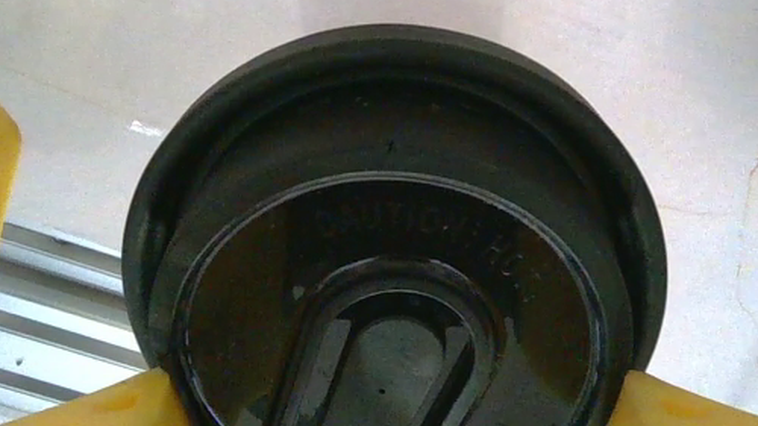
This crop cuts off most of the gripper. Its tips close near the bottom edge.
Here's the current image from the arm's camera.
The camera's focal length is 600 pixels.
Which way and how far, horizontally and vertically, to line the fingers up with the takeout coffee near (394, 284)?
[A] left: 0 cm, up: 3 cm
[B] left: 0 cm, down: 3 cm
A
